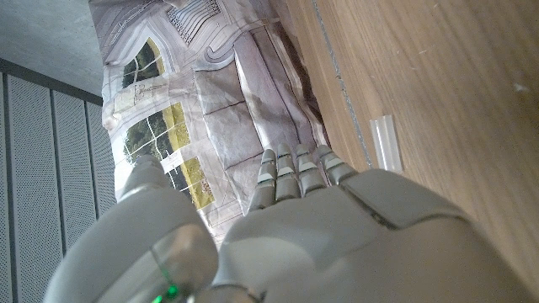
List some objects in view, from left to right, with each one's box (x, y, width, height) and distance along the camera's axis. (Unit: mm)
printed fabric sheet: [89, 0, 238, 246], 656 mm
clear plastic strip: [370, 115, 33, 58], 214 mm

